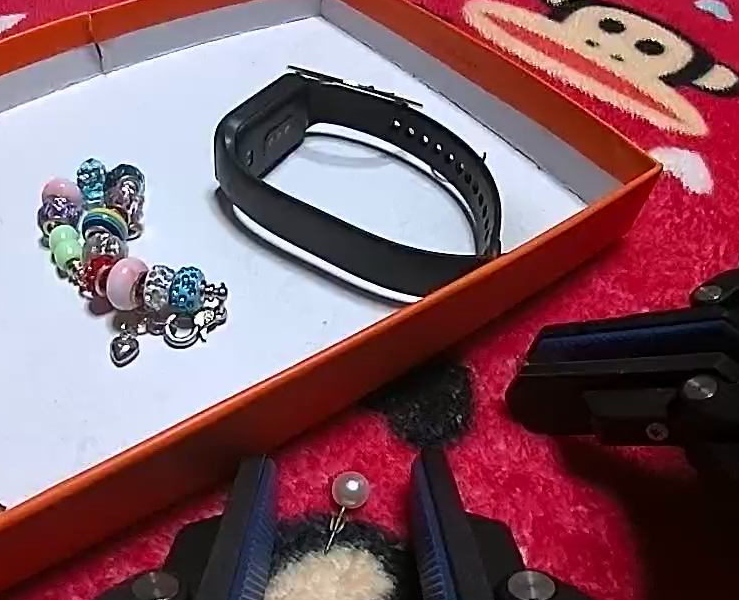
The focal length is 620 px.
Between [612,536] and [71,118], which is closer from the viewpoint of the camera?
[612,536]

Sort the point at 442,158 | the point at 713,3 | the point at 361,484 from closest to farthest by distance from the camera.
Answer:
the point at 361,484 → the point at 442,158 → the point at 713,3

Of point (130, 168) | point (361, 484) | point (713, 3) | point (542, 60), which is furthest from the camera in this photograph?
point (713, 3)

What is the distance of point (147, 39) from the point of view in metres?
0.233

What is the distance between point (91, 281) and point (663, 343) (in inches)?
5.47

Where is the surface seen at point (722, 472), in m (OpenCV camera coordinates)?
(0.064, 0.031, 0.094)

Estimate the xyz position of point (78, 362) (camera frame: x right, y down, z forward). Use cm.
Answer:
(-7.2, 1.5, 14.1)

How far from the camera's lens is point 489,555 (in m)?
0.086

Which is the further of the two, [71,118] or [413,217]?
[71,118]

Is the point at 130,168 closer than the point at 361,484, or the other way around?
the point at 361,484

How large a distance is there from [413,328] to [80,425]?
0.080 metres

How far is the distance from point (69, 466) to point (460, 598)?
0.093 metres

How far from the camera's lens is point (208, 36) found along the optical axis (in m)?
0.251

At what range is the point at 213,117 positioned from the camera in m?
0.213

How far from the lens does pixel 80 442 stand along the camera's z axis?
0.416 ft

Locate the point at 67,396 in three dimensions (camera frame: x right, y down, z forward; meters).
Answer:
(-0.073, 0.023, 0.134)

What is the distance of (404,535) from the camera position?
0.122 metres

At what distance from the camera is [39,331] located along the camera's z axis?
0.145m

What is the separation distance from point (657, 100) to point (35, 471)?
0.295 meters

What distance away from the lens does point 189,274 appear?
0.146 metres

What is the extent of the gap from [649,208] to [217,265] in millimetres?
153

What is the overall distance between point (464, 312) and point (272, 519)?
0.209 ft

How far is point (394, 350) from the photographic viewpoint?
0.132 m
